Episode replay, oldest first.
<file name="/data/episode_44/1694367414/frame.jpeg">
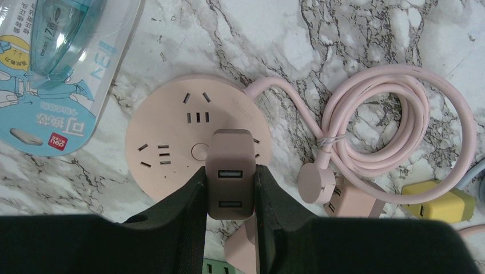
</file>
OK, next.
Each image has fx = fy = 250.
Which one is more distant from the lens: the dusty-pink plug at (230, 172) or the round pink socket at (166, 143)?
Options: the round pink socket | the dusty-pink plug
the round pink socket
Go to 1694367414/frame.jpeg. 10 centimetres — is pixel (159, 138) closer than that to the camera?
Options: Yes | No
No
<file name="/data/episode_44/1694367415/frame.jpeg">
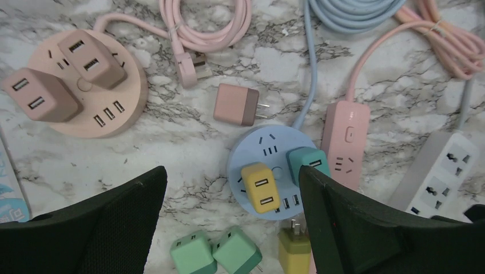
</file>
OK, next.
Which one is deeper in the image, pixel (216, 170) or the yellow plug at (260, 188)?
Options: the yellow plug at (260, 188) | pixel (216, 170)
pixel (216, 170)
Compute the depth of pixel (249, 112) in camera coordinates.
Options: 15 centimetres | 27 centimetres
27 centimetres
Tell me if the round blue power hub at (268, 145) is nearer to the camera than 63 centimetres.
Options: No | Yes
Yes
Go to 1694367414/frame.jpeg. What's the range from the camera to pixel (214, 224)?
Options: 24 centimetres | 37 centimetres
24 centimetres
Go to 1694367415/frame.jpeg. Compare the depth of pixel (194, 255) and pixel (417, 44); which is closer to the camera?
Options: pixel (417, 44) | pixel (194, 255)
pixel (194, 255)
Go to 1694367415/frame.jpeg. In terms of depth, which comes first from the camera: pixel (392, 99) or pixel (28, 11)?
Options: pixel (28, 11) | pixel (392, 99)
pixel (28, 11)
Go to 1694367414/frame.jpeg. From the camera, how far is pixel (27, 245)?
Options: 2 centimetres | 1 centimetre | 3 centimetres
3 centimetres
